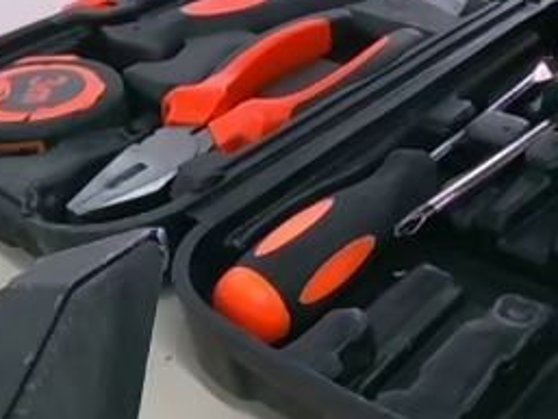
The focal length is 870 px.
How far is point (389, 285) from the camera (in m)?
0.229
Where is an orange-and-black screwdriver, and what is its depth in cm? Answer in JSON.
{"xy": [276, 294], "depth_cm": 20.6}
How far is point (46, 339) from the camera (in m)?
0.070
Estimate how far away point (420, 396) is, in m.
0.178
